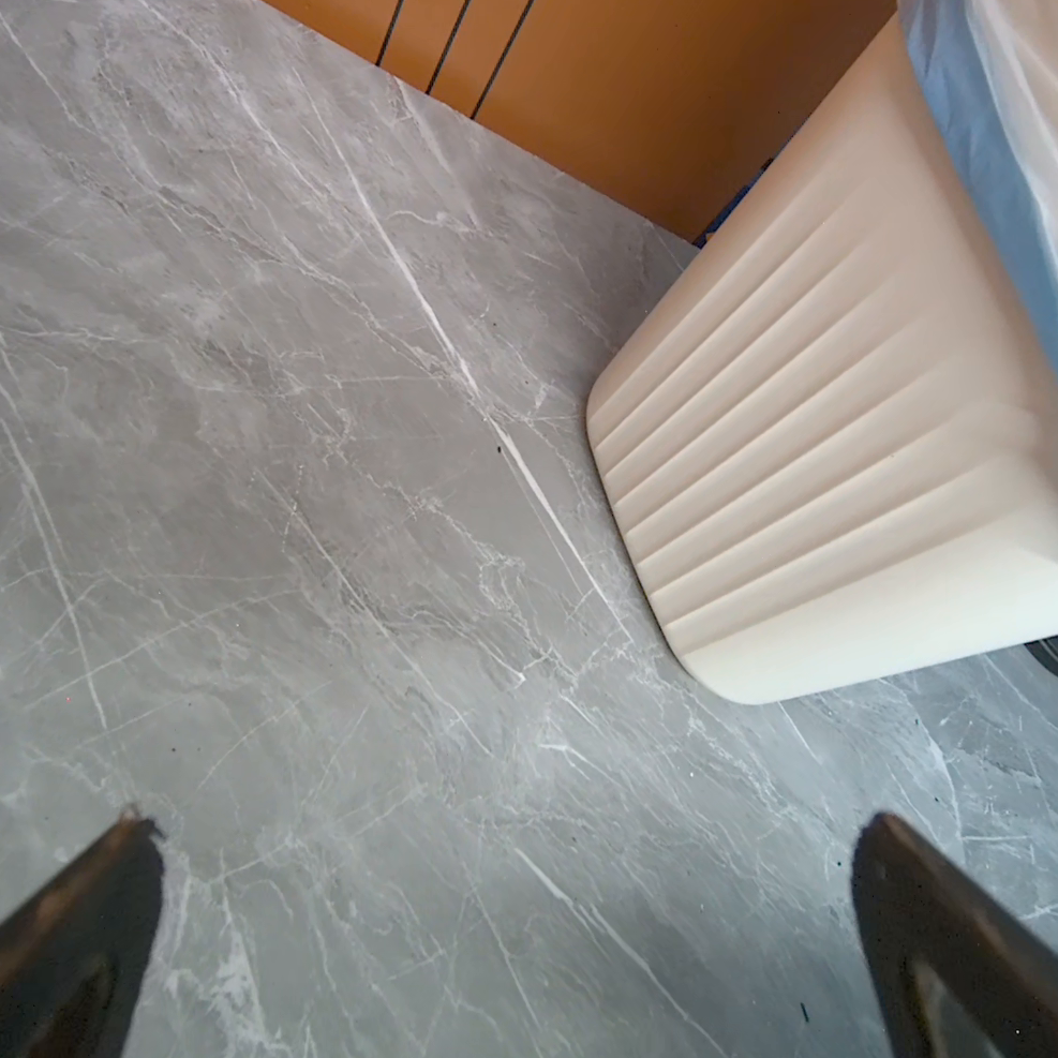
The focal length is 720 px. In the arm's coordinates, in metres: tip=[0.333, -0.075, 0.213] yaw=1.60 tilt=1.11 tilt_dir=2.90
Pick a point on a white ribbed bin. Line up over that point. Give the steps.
White ribbed bin: at (861, 520)
Going straight down, the gripper lands at: (217, 918)
Error right in the image ≈ 0.183 m
Error up in the image ≈ 0.117 m
Image right, in the arm's axes = (cos(yaw), sin(yaw)) = (cos(1.60), sin(1.60)) = (-0.029, 1.000)
Image up, in the arm's axes = (-sin(yaw), cos(yaw)) = (-1.000, -0.029)
Move = error right * image right + error up * image up = 0.183 * (-0.029, 1.000) + 0.117 * (-1.000, -0.029) = (-0.122, 0.180) m
Goal = tip + move = (0.333, -0.075) + (-0.122, 0.180) = (0.211, 0.105) m
Length of the move = sqrt((-0.122)^2 + 0.180^2) = 0.217 m
Lined up before moving (within 0.02 m)? 0.217 >= 0.02, so no
